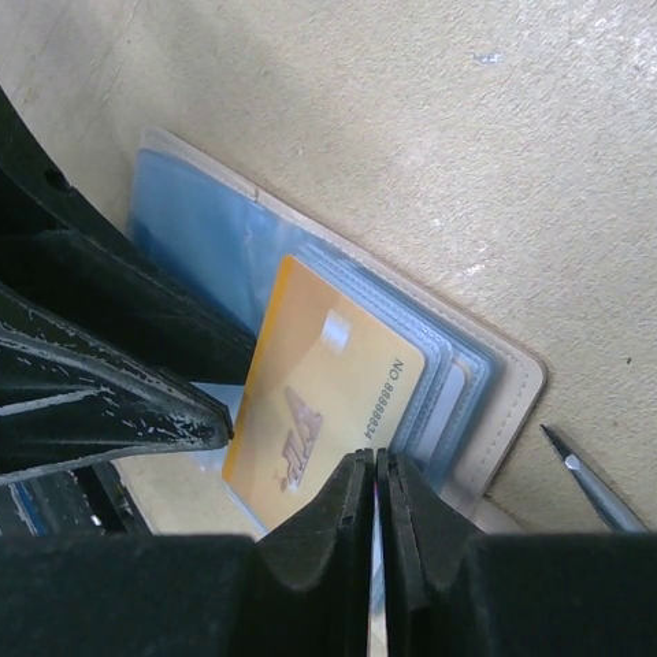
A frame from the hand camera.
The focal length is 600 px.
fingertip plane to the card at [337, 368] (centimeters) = 1.9
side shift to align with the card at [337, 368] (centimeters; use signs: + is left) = 1.1
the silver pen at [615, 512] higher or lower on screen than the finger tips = lower
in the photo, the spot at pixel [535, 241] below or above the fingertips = above
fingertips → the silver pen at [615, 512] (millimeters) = 57
